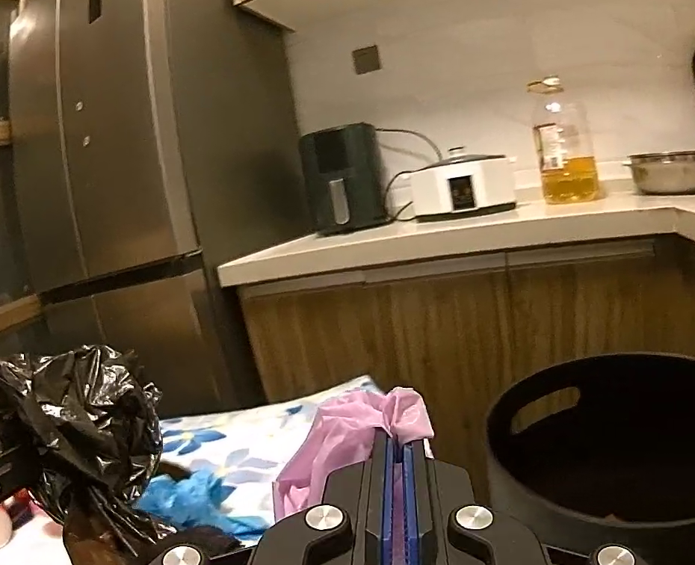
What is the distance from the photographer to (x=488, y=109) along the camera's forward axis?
50.29 inches

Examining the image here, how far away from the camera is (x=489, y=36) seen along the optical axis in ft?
4.03

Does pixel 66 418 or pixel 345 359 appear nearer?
pixel 66 418

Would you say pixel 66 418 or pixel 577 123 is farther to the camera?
pixel 577 123

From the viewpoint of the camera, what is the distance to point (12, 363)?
0.571 feet

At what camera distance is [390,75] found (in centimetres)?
136.6

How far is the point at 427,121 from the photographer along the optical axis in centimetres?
135.2

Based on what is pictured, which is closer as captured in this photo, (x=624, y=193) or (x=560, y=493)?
(x=560, y=493)

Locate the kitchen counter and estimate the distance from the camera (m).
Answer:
(477,235), 0.828 m

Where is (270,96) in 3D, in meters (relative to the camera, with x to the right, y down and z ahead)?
(-0.250, -0.585, 1.341)

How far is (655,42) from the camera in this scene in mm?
1027

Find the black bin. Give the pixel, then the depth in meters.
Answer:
[634,448], 0.344 meters

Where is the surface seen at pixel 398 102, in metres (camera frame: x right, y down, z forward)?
(0.152, -0.580, 1.373)

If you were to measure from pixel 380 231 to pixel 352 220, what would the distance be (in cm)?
16.1

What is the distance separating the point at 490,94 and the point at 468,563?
4.641ft

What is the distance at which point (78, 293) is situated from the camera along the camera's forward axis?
1123mm

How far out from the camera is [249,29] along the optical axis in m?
1.23

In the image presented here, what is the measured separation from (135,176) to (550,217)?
0.88 metres

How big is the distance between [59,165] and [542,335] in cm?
127.1
